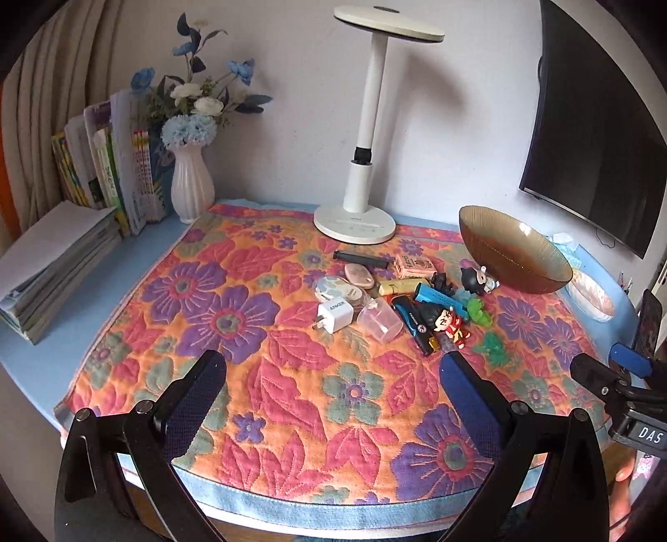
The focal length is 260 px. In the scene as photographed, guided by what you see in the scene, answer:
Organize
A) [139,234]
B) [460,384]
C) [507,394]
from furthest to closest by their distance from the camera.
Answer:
[139,234] > [507,394] > [460,384]

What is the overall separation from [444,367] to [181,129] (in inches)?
19.12

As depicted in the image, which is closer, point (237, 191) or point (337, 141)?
point (337, 141)

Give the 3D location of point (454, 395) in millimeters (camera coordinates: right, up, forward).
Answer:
(51, -48, 88)

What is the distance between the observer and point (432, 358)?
0.836ft

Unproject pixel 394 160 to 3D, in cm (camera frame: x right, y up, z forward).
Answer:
(14.2, 26.0, 50.8)

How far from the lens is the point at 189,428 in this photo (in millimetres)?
66

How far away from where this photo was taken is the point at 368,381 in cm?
22.8

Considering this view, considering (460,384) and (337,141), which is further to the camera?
(337,141)

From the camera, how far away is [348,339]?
0.878 feet

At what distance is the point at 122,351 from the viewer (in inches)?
7.94

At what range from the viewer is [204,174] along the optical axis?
428 millimetres

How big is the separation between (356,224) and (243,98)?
0.364 m

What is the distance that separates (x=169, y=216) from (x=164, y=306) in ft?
1.042

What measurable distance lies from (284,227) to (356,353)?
272mm

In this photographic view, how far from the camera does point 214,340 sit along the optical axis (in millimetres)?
239

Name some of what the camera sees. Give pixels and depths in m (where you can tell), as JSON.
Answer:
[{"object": "clear plastic cup", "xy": [380, 319]}, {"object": "white desk lamp", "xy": [354, 221], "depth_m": 0.467}, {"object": "black figurine", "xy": [477, 279], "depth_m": 0.334}, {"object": "amber glass bowl", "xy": [513, 250]}, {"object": "white charger", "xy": [334, 311], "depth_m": 0.265}, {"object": "blue box", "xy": [438, 296], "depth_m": 0.310}]

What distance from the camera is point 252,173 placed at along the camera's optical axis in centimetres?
53.7
